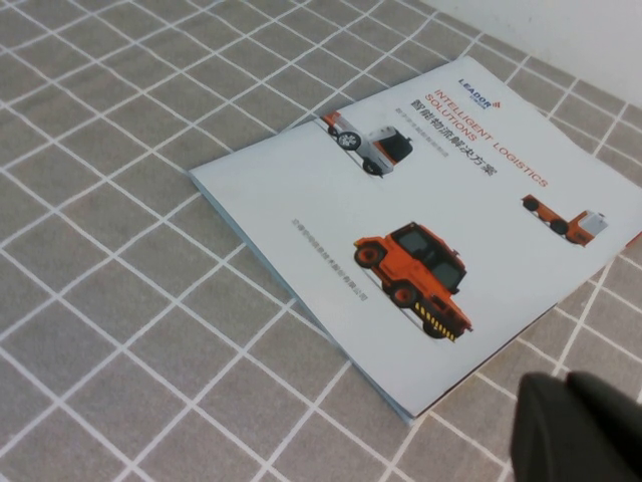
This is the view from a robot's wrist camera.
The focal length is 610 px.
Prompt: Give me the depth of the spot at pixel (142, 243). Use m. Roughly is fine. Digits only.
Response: 0.36

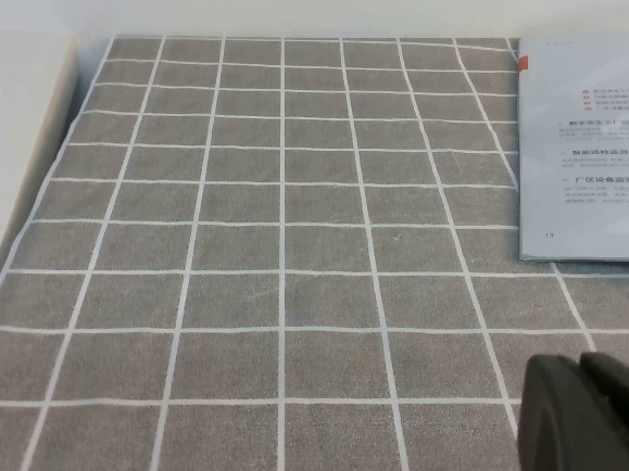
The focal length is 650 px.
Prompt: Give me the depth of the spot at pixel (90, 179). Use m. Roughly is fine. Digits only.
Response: 0.41

